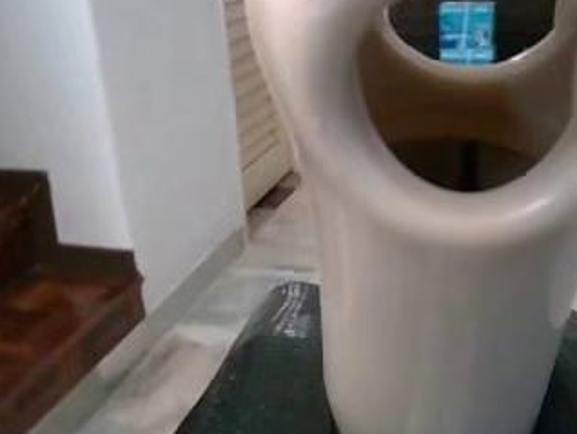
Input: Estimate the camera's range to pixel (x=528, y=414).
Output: ~6.4 cm
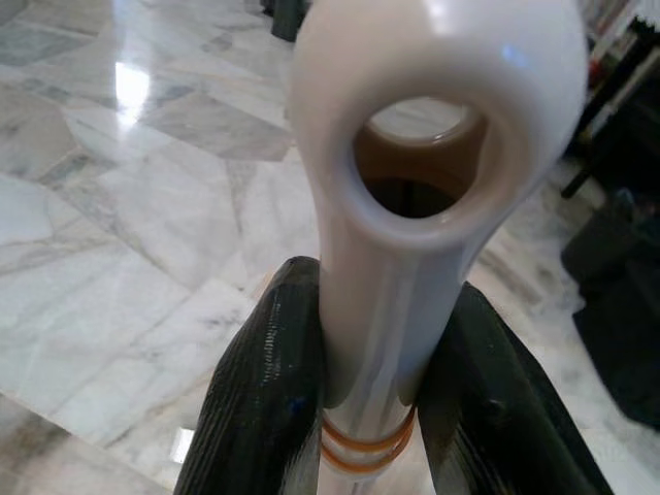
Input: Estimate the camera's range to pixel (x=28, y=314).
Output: ~77.1 cm
